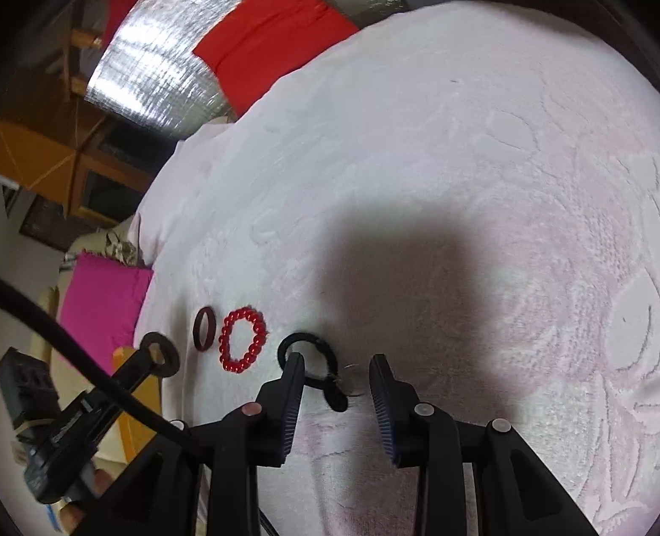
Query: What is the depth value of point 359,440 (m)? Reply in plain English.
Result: Measured from the camera, point 359,440 is 0.125 metres away.
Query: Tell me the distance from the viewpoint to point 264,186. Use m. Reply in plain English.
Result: Looking through the camera, point 264,186 is about 0.278 metres away.
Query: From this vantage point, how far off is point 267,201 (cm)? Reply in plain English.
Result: The distance from the camera to point 267,201 is 26.1 centimetres.
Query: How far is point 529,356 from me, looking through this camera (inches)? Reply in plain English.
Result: Seen from the camera, point 529,356 lies at a depth of 3.6 inches.
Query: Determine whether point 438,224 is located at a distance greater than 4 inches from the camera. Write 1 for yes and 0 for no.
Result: 1
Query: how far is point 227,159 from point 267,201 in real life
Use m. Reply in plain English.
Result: distance from point 267,201 to point 227,159 is roughly 0.251 metres
